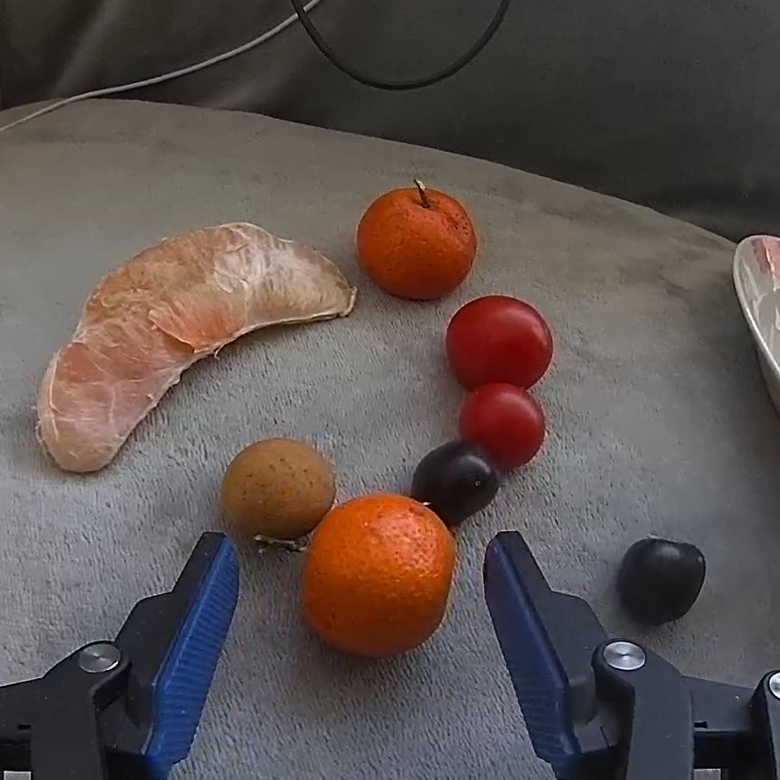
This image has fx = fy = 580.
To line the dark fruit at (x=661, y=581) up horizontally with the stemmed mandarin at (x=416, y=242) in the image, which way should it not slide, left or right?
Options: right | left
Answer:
right
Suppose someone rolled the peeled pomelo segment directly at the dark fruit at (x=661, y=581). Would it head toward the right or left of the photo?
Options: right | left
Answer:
right
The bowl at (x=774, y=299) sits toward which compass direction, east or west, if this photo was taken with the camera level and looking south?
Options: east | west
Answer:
west
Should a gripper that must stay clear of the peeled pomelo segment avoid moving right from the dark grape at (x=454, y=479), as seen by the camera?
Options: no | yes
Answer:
no
